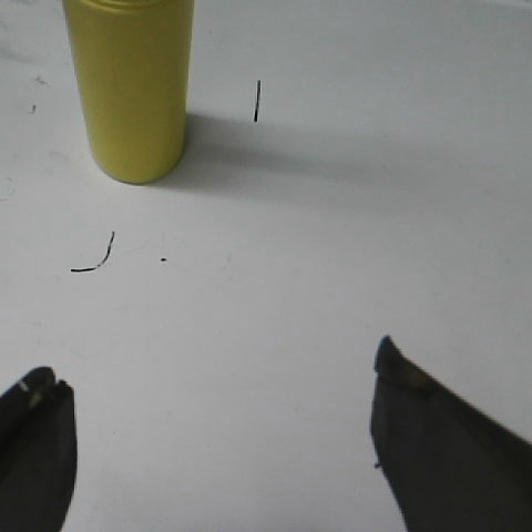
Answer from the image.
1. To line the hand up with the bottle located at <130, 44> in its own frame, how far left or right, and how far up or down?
4.1 centimetres left / 7.2 centimetres up
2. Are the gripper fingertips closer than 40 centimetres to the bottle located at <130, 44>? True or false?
True
